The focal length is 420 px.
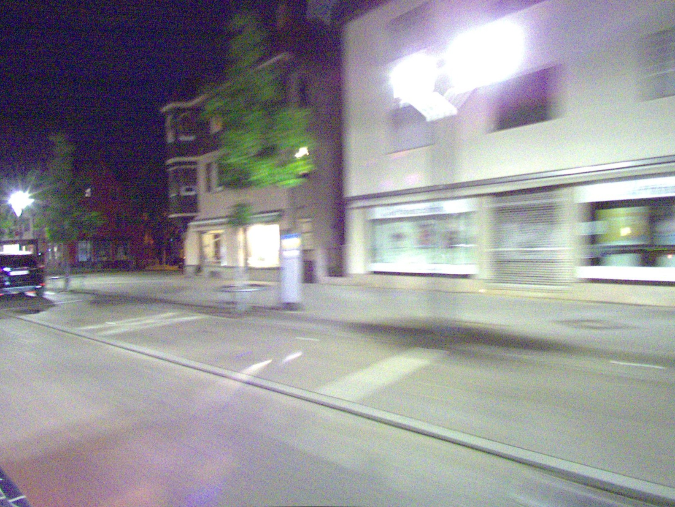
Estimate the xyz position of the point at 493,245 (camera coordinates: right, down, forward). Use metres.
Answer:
(4.32, -0.22, 11.92)

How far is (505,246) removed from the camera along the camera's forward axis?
11.7 metres

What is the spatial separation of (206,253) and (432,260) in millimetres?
13918

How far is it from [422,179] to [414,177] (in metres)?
0.30

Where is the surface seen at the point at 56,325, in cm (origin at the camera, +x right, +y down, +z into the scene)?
(-605, 151, 877)

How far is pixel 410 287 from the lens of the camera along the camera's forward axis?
13610mm

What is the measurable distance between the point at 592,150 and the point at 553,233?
2.78 metres

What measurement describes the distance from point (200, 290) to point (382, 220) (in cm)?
706

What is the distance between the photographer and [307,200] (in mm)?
18364

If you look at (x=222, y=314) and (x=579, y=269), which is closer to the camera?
(x=222, y=314)

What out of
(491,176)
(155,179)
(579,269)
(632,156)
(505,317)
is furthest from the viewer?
(155,179)

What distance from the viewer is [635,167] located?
9430 millimetres

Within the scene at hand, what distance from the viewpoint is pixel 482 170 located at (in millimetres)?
11814

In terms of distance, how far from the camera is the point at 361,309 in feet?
31.7

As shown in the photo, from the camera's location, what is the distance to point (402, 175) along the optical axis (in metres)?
13.6

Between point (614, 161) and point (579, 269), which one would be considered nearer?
point (614, 161)

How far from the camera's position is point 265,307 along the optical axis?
33.5 ft

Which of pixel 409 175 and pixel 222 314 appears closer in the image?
pixel 222 314

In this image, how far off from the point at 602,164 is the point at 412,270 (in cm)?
574

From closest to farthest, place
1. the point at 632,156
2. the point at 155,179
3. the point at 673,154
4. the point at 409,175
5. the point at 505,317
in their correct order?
the point at 505,317
the point at 673,154
the point at 632,156
the point at 409,175
the point at 155,179

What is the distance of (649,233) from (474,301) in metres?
3.87

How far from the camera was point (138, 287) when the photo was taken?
17175 mm

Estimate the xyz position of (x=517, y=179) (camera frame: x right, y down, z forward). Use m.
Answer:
(4.62, -1.84, 11.06)
